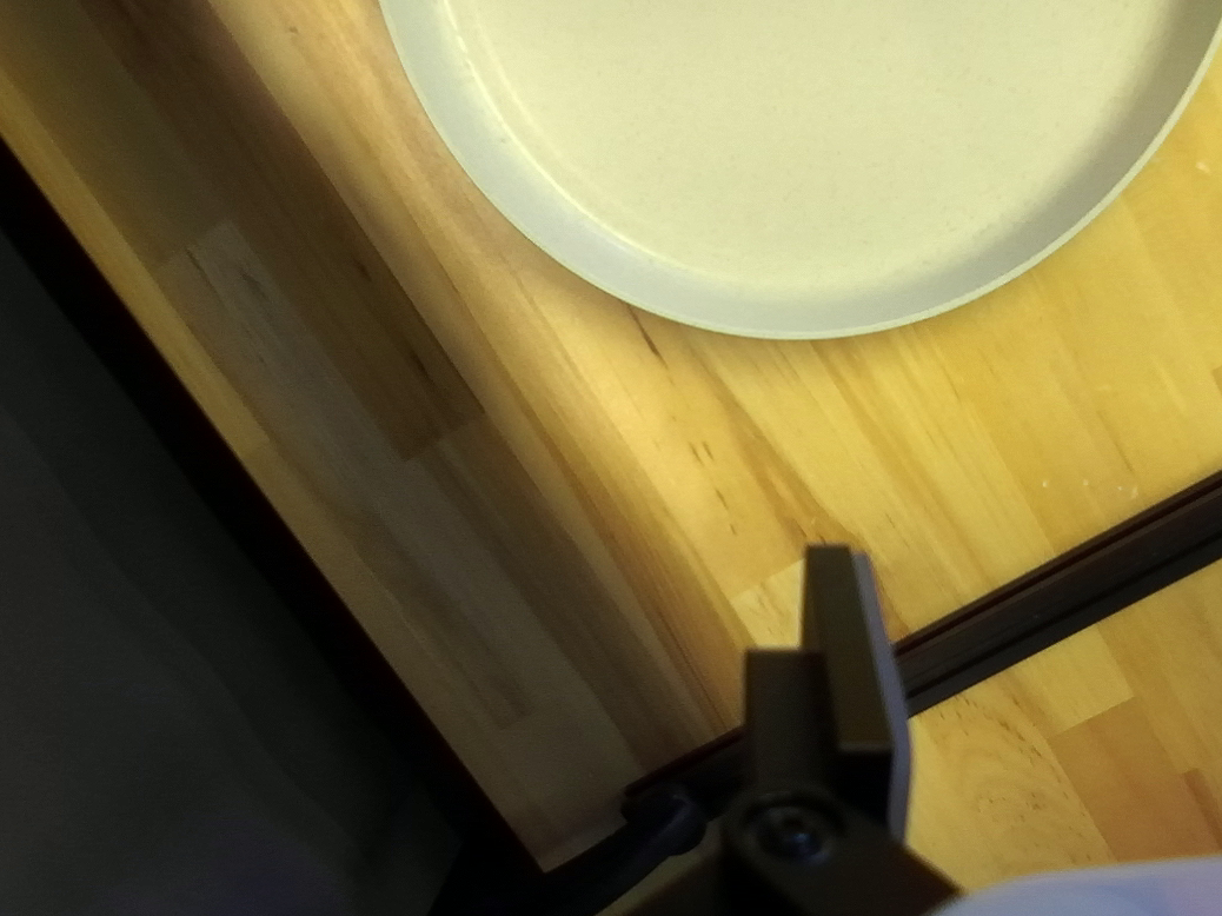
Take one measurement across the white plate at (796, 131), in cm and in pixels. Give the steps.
True span ~ 21.2 cm
Edge pixels: (444, 138), (1160, 138)
Span in pixels = 1160 - 444 = 716 px
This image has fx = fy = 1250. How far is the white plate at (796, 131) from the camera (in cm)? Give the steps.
Distance from the camera = focal length * true span / span in pixels = 1250 * 21.2 / 716 = 37.0 cm
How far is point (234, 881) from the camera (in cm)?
44.8
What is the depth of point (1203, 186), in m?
0.384
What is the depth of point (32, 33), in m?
0.391
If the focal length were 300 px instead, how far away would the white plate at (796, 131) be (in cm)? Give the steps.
Distance from the camera = focal length * true span / span in pixels = 300 * 21.2 / 716 = 8.9 cm
